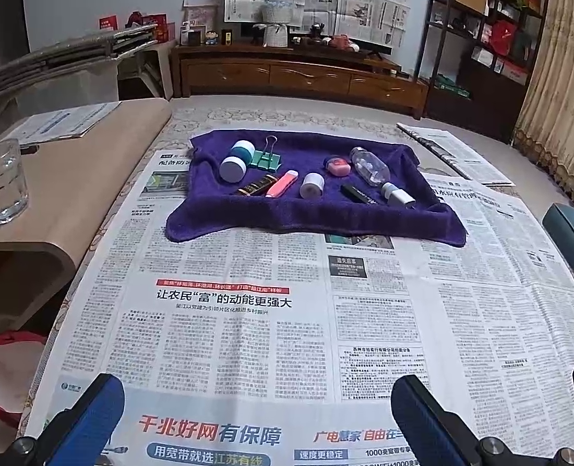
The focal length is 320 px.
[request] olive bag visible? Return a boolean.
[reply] false
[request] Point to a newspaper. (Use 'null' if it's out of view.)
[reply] [242, 331]
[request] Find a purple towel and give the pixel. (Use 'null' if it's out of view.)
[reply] [315, 216]
